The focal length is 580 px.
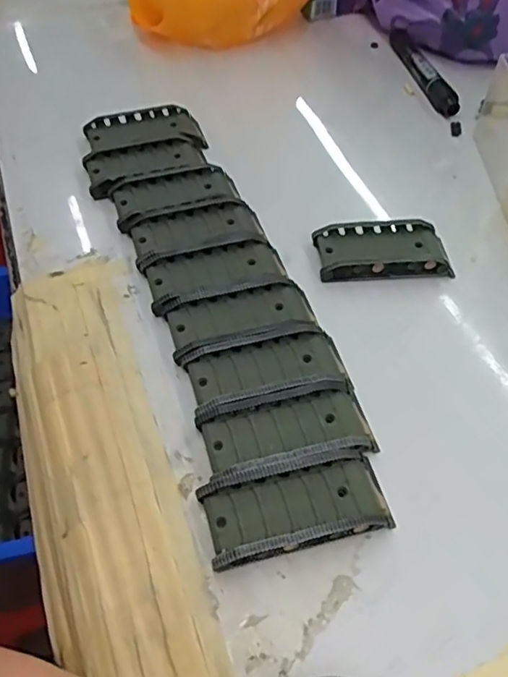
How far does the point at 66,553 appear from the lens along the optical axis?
11.28 inches

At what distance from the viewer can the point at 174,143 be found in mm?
485

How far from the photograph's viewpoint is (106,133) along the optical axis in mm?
499

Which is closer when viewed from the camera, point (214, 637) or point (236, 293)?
point (214, 637)

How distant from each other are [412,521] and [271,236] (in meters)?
0.409

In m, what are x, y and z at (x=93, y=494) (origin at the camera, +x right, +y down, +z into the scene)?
(-0.085, 0.083, 0.303)

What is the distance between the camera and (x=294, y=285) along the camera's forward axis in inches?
15.54

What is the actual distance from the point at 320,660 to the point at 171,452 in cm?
13.3

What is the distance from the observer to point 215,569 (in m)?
0.283

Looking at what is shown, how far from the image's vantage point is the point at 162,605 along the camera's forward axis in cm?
26.8

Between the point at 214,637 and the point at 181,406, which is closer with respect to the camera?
the point at 214,637

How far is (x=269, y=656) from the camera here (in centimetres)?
26.3

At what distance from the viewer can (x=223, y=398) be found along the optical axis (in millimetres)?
331

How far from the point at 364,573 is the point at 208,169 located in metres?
0.323

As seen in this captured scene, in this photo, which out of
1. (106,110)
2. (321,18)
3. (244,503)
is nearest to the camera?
(244,503)

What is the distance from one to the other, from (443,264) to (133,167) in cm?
25.0

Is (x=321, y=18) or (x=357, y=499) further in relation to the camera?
(x=321, y=18)

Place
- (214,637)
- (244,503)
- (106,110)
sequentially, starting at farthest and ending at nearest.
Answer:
(106,110) > (244,503) > (214,637)

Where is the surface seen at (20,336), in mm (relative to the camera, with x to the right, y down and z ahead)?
(-154, -1, 381)

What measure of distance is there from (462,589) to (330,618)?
0.229ft

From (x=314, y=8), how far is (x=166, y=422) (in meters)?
0.527

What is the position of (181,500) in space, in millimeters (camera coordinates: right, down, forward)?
(-39, 88, 309)

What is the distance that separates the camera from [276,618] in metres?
0.274
